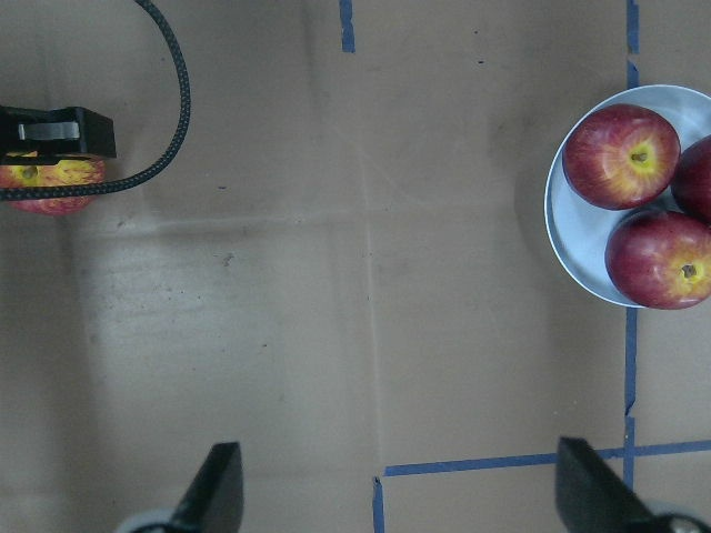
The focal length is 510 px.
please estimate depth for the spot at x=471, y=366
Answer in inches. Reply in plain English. The spot at x=471, y=366 appears at a camera distance of 18.2 inches.
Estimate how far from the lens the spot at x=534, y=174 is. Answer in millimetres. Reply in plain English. The spot at x=534, y=174 lies at roughly 439 millimetres from the camera.
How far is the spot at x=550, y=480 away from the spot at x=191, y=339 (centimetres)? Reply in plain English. The spot at x=191, y=339 lies at a distance from the spot at x=550, y=480 of about 35.5 centimetres.
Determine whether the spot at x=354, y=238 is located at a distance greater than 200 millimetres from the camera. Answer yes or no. Yes.
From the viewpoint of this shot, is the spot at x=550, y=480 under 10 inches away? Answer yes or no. No.
